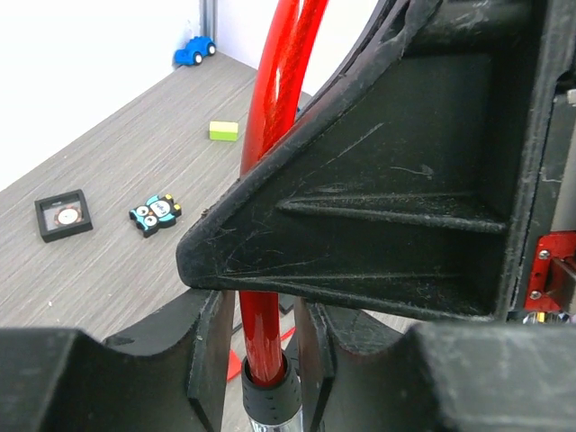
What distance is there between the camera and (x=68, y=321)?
19.34 inches

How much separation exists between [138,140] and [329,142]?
686 millimetres

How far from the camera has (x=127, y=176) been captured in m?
0.645

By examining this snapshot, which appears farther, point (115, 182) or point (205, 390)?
point (115, 182)

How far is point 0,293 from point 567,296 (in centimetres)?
61.4

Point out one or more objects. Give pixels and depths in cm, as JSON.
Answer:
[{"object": "round token", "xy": [63, 214], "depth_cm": 57.1}]

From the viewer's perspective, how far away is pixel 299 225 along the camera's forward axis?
9.3 cm

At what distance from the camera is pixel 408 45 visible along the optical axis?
7.0 cm

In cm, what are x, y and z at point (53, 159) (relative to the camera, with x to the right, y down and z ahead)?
(-40.1, -9.6, 64.1)

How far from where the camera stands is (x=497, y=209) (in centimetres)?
7.9

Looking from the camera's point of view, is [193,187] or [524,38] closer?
[524,38]

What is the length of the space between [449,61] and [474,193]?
1.10 inches

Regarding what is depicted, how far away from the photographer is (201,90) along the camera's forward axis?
2.652 feet

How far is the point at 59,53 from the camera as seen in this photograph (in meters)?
0.603

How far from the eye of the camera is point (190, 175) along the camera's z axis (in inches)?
26.22

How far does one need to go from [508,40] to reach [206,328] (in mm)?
77

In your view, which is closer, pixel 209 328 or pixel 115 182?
pixel 209 328

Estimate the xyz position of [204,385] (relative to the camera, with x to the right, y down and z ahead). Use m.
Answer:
(-0.016, 0.033, 0.073)
